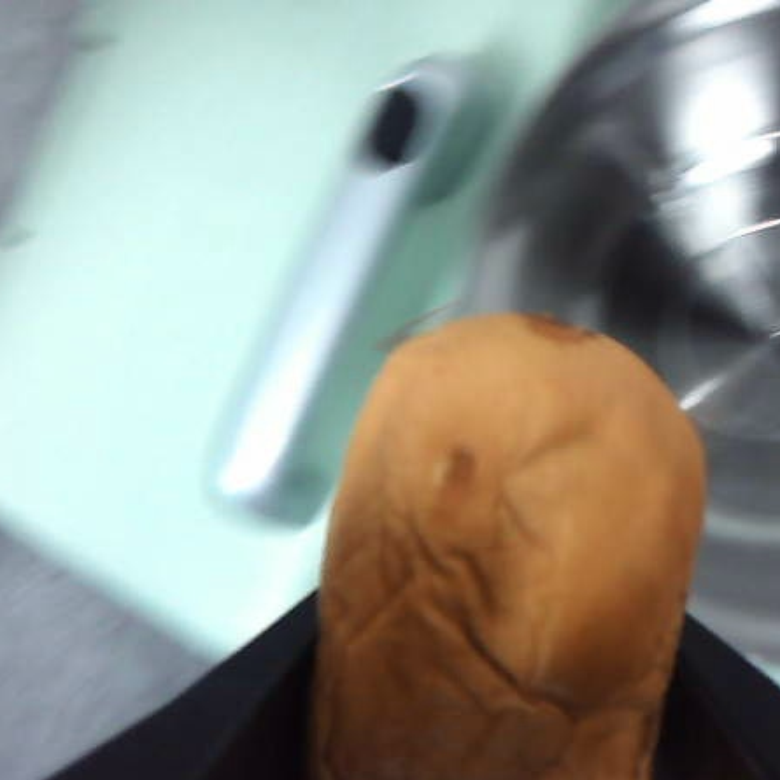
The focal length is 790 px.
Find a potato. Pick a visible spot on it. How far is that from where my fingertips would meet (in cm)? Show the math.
Where the fingertips would meet: at (481, 608), depth ≈ 12.3 cm
Potato: at (517, 512), depth ≈ 8.1 cm
Forward = object depth − fingertip depth = 8.1 − 12.3 = -4.2 cm
Right of the fingertips ≈ 0.3 cm
Down from the fingertips ≈ -2.0 cm
Distance = √(forward² + right² + down²) = √((-4.2)² + 0.3² + (-2.0)²) = 4.7 cm
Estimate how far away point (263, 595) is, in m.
0.260
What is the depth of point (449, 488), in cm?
8.3
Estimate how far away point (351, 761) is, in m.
0.085
